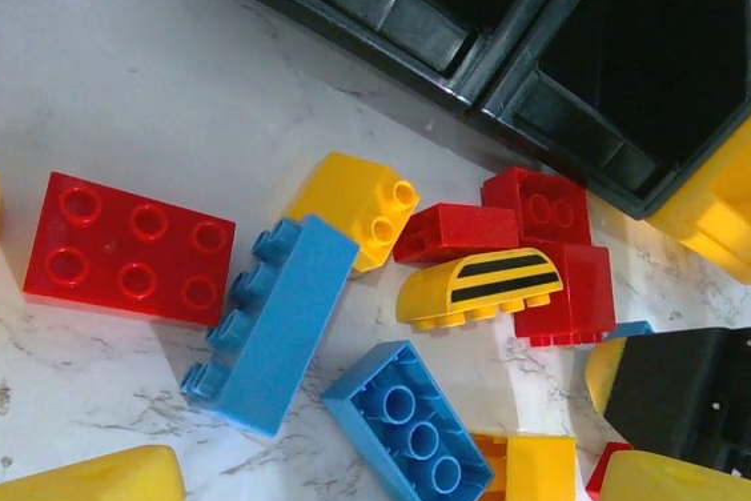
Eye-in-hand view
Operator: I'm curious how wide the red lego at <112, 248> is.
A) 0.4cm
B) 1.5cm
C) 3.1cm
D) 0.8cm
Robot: C
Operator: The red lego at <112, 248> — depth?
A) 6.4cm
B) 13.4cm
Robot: B
